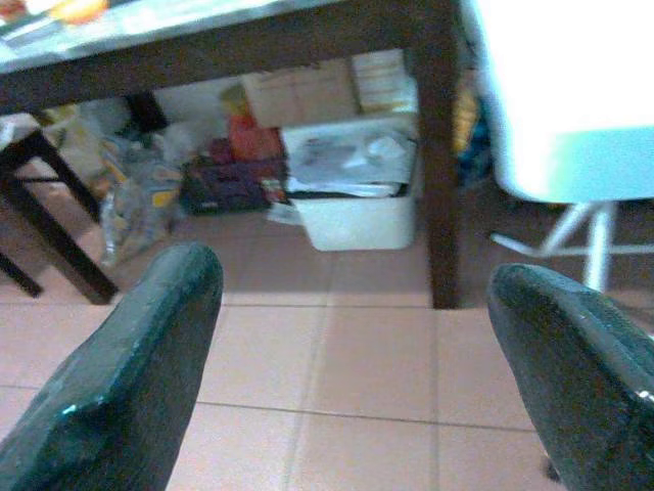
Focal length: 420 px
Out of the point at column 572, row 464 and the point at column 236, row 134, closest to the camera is the point at column 572, row 464.
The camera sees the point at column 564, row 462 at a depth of 0.075m.
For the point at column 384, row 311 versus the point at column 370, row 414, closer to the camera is the point at column 370, row 414.
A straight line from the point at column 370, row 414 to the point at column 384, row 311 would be 0.243m long.
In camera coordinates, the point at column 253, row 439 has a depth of 0.854m.
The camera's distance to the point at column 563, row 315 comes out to 0.074m.
